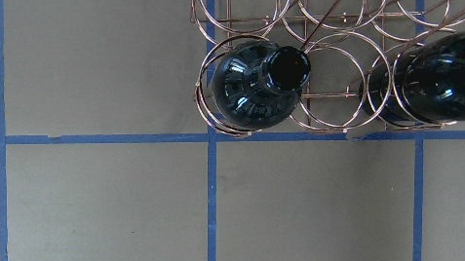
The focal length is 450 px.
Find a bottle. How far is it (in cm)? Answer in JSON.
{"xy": [258, 79], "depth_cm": 29.3}
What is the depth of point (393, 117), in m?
0.454
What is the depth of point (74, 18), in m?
0.515
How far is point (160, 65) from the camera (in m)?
0.517
